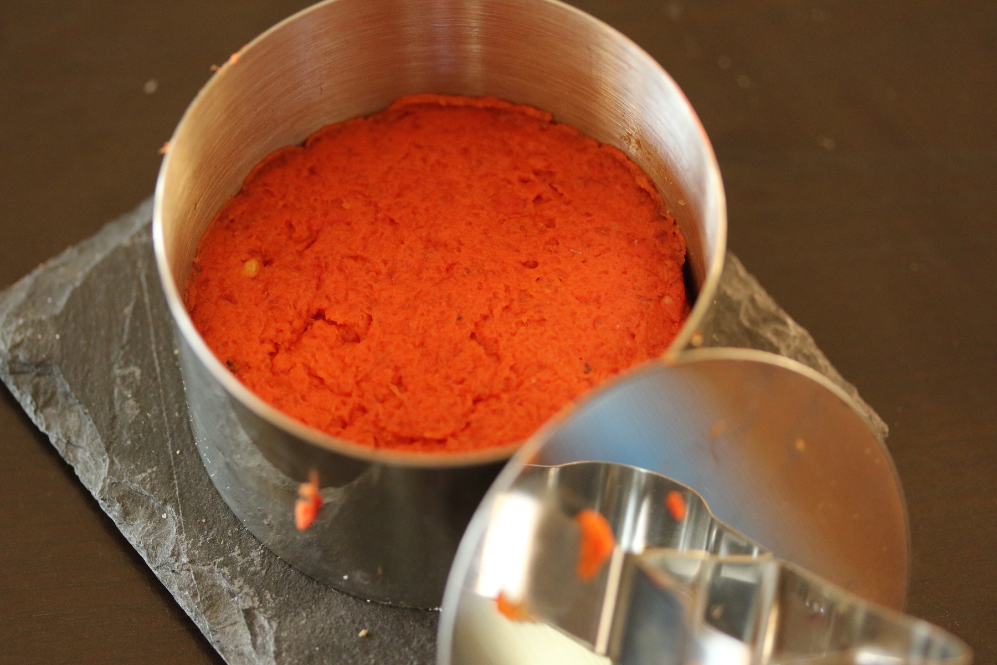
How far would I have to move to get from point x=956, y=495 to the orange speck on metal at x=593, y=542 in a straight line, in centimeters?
10 cm
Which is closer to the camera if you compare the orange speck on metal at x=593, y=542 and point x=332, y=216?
The orange speck on metal at x=593, y=542
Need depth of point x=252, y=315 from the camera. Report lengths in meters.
0.25 m
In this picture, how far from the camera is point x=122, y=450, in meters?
0.26 m
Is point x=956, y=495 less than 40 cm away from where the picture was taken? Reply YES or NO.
YES
